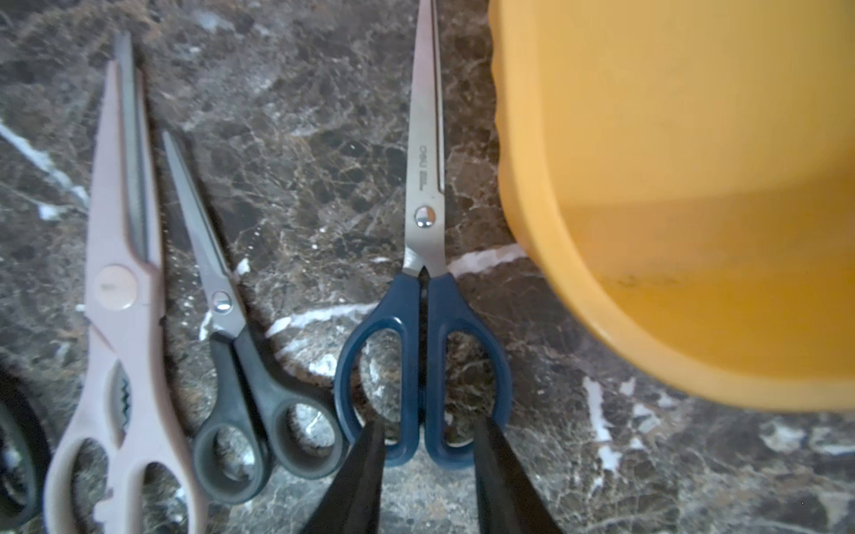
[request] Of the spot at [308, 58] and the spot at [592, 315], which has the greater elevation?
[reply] The spot at [592, 315].
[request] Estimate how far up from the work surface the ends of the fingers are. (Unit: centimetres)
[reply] Approx. 2.9 cm.
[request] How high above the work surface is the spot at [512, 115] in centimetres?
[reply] Approx. 6.6 cm.
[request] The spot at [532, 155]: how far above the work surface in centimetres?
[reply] Approx. 6.6 cm.
